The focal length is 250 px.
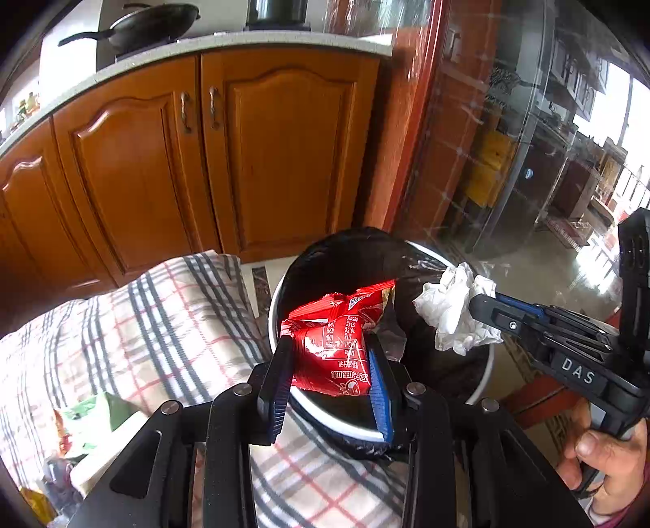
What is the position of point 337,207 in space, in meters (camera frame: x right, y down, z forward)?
(0.026, -0.210, 0.747)

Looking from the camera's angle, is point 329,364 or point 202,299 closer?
point 329,364

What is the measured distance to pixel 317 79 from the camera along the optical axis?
1.500ft

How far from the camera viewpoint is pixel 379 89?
519mm

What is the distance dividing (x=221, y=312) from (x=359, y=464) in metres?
0.173

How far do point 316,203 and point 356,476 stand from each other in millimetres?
694

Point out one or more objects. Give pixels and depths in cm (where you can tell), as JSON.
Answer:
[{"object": "red snack wrapper", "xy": [336, 345], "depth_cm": 10.8}, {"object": "plaid cloth", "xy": [163, 324], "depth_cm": 18.4}, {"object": "tissue", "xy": [454, 314]}, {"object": "glass door", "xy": [508, 162]}, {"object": "white trash bin", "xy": [485, 378]}]

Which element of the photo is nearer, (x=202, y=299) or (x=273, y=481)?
(x=273, y=481)

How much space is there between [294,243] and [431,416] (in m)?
0.781

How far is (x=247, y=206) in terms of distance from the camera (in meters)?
0.658

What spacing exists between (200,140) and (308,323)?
1.894ft

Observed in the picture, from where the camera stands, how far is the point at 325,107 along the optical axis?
517 millimetres

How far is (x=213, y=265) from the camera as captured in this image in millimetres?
272

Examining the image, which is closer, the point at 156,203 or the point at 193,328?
the point at 193,328

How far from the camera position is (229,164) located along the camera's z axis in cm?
55.0

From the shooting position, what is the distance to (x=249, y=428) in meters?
0.064

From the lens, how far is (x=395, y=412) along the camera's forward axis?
2.66 inches

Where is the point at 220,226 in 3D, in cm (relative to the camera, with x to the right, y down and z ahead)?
(-31.1, -14.3, 67.2)
